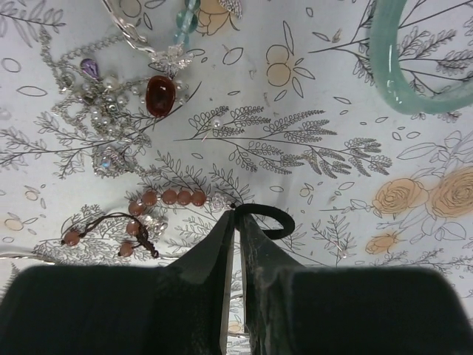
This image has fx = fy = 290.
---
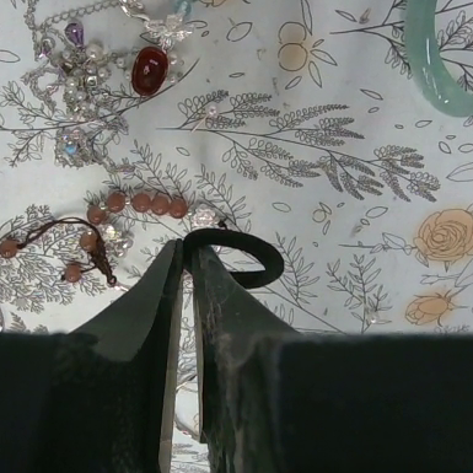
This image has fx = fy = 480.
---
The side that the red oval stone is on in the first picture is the left.
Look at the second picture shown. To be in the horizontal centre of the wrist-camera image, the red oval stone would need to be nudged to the right.
